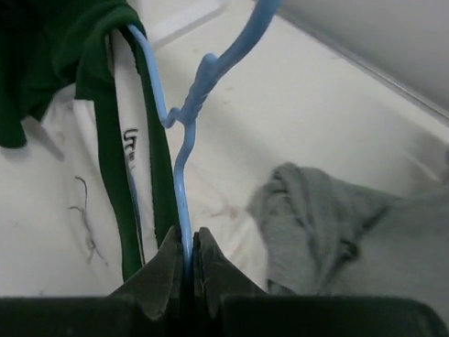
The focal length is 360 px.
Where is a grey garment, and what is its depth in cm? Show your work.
Position in the image: (312, 216)
Endpoints: (258, 190), (351, 258)
Apparent size = sqrt((351 - 258)**2 + (258 - 190)**2) = 115 px
Actual size ~ 14.5 cm
Distance = focal length * actual size / apparent size = 360 * 14.5 / 115 = 45.4 cm
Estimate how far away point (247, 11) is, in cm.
62.9
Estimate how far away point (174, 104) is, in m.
0.550
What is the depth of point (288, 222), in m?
0.462
